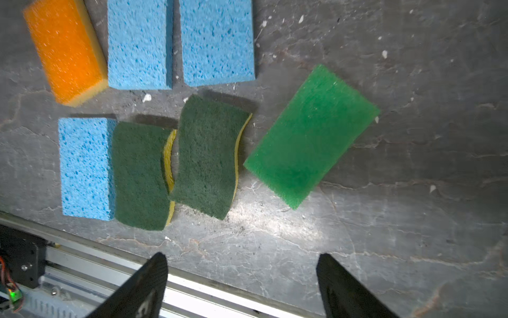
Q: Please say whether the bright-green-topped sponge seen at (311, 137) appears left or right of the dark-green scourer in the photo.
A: right
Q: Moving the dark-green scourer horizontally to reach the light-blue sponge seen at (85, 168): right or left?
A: left
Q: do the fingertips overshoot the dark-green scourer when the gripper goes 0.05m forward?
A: no
